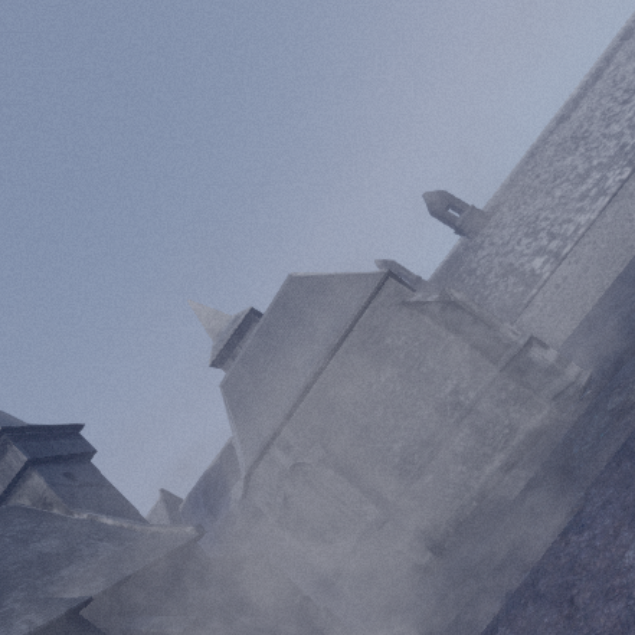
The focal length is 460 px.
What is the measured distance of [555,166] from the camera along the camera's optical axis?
3155cm

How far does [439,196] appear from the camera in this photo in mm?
34682

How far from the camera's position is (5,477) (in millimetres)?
16555

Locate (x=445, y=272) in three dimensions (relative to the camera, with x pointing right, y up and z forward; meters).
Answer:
(9.11, 2.93, 33.60)

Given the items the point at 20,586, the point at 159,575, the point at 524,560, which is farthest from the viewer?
the point at 159,575

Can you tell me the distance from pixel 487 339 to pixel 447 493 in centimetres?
570

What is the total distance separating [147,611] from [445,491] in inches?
411

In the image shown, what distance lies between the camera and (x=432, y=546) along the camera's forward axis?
51.3 feet

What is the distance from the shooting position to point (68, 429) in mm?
20041

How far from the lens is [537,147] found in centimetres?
3432

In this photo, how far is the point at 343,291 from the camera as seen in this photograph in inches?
740

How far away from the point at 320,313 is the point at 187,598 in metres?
11.4

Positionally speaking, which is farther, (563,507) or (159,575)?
(159,575)

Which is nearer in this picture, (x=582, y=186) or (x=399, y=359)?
(x=399, y=359)

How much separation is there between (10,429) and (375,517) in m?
14.2

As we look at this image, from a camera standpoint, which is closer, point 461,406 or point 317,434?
point 461,406

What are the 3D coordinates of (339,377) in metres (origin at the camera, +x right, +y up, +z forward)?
(0.83, -2.46, 17.83)

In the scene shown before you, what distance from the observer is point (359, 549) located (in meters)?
17.1

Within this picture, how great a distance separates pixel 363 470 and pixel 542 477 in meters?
6.72

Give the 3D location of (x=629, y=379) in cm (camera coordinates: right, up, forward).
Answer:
(818, -170, 1216)

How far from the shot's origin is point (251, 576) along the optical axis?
568 inches

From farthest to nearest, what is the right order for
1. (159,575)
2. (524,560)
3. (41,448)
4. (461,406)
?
(41,448) > (461,406) > (159,575) > (524,560)

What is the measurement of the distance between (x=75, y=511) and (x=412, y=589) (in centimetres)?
1268
